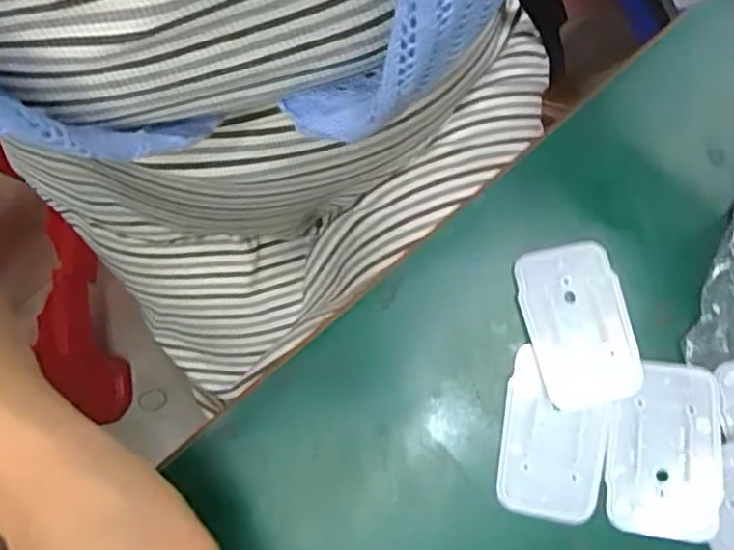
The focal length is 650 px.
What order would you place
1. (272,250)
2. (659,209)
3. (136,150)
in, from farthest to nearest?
(272,250)
(659,209)
(136,150)

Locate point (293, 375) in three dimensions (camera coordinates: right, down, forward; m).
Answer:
(-0.032, 0.044, 0.295)

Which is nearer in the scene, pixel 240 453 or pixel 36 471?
pixel 36 471

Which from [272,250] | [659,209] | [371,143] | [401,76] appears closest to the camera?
[401,76]

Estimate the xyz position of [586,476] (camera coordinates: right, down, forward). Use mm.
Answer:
(94, 86, 275)

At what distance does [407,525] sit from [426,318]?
0.286 feet

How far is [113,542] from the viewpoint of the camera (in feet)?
0.726

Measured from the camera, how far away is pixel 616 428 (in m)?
0.275

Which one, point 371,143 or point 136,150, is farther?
point 371,143

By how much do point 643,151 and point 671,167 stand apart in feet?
0.052

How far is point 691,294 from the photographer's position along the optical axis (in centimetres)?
28.9

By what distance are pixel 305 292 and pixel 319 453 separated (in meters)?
0.202

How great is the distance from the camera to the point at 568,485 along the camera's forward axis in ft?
0.901

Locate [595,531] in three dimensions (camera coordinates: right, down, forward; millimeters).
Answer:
(97, 108, 273)

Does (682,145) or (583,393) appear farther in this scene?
(682,145)

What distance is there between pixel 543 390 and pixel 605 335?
1.46 inches

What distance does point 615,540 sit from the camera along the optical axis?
27.2 cm

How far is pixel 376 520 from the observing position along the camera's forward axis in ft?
0.911

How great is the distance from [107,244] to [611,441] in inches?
14.86

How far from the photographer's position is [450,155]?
0.400m

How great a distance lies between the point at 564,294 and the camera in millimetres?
288

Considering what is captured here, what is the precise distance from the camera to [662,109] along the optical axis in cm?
31.3

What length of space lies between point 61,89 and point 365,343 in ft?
0.508
